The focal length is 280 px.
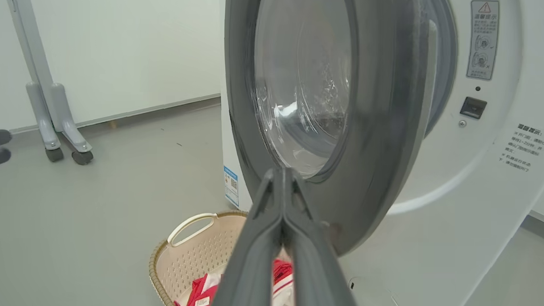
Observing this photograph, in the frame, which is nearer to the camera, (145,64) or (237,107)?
(237,107)

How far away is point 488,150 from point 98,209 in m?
0.942

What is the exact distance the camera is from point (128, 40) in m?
1.142

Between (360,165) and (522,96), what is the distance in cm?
20.2

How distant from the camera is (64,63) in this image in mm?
1032

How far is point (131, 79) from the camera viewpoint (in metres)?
1.195

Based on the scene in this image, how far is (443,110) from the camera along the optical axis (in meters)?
0.356

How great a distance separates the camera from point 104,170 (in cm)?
102.4

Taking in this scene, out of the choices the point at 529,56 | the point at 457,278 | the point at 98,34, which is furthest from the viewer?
the point at 98,34

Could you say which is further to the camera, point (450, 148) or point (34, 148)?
point (34, 148)

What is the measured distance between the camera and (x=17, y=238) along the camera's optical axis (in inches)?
27.27

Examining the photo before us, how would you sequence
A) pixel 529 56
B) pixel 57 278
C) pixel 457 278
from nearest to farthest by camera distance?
pixel 529 56, pixel 457 278, pixel 57 278

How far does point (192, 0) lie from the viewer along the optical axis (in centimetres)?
124.9

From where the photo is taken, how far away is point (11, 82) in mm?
971

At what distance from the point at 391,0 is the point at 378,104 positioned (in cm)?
6.5

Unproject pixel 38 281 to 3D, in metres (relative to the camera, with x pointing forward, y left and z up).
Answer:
(0.585, 0.526, -0.288)

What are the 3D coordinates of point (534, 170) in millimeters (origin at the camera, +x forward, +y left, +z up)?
(295, -287, -19)

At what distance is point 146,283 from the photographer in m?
0.605

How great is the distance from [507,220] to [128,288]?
2.286 ft

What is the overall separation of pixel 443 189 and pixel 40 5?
1.276m

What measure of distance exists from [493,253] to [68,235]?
918mm

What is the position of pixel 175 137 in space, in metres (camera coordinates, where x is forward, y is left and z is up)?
(1.300, 0.452, 0.071)

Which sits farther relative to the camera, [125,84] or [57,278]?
[125,84]
